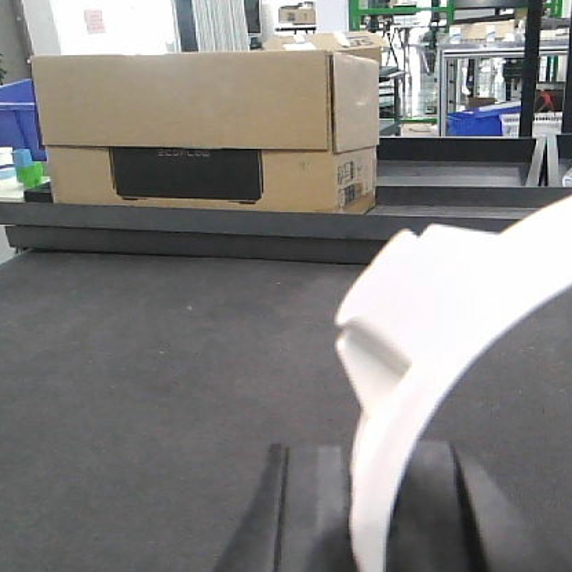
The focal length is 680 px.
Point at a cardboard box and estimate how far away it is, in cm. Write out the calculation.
Position in the image: (277, 137)
Edges: (42, 130), (378, 130)
Span in pixels = 378 - 42 = 336 px
Actual span: about 50.9 cm
Distance from the camera = focal length * actual span / span in pixels = 680 * 50.9 / 336 = 103.0 cm
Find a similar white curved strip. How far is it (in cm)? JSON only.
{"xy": [443, 290], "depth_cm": 9.3}
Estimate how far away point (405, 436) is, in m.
0.088
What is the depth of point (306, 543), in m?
0.086
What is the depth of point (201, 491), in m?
0.560
